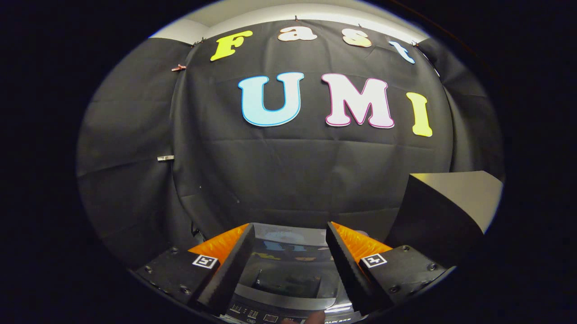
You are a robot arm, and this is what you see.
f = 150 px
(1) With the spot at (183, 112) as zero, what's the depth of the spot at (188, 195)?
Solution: 105 millimeters
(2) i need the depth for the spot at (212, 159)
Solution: 695 millimeters
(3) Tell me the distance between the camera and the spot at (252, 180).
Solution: 695 millimeters
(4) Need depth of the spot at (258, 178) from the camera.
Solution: 690 millimeters
